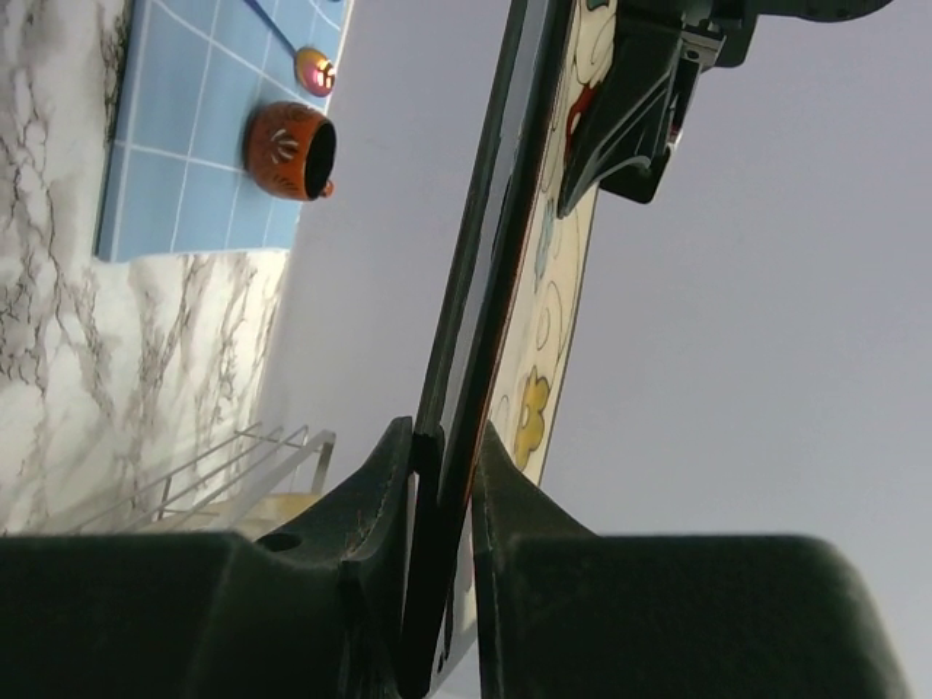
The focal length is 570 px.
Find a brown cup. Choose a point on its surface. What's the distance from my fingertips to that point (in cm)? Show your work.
Where the fingertips would meet: at (446, 428), depth: about 14.9 cm
Brown cup: at (289, 149), depth: about 46.7 cm
Forward = object depth - fingertip depth = 46.7 - 14.9 = 31.8 cm
Right of the fingertips: about -14.3 cm
Down from the fingertips: about -18.7 cm
Distance = sqrt(forward^2 + right^2 + down^2) = sqrt(31.8^2 + (-14.3)^2 + (-18.7)^2) = 39.6 cm
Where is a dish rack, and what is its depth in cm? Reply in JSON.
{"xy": [208, 494], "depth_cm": 63.4}
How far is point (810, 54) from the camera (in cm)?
57.7
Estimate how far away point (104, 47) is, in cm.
30.5
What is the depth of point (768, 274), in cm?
62.2
